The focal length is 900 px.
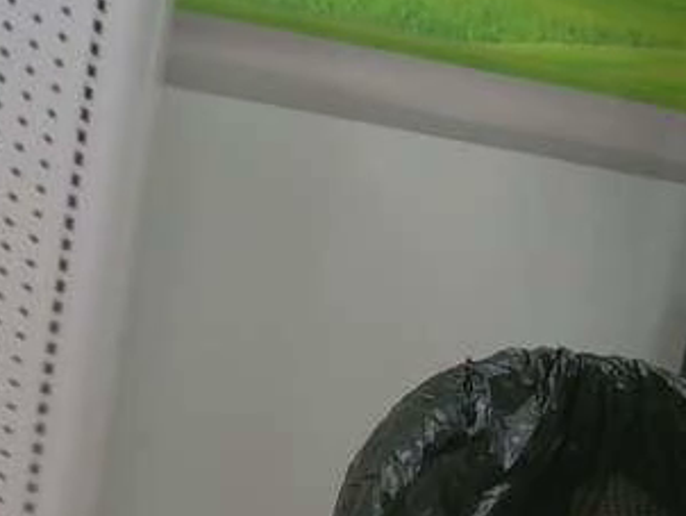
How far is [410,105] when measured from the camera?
1113 mm

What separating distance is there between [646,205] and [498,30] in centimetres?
28.6

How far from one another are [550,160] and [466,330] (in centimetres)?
23.3

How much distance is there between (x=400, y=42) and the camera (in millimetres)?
1110

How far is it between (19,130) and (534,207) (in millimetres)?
717

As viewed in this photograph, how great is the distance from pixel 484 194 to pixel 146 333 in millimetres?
447

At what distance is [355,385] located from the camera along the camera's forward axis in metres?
1.113

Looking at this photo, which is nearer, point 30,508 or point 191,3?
point 30,508

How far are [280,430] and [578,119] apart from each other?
1.742 feet

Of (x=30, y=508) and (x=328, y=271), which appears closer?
(x=30, y=508)

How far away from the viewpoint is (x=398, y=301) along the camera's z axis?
44.03 inches

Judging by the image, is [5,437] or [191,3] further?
[191,3]

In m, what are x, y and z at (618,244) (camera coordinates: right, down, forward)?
(0.347, -0.014, 1.158)

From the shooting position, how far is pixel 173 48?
3.464 feet

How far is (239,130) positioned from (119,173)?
47.8 centimetres

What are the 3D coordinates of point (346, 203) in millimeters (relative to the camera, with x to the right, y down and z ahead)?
(3, -64, 1105)

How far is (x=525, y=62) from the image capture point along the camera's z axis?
113.3cm

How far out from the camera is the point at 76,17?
584mm

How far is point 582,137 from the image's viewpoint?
1.146 m

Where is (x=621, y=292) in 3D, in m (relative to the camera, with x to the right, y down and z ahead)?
(0.353, 0.046, 1.160)

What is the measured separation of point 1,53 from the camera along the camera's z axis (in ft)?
1.893
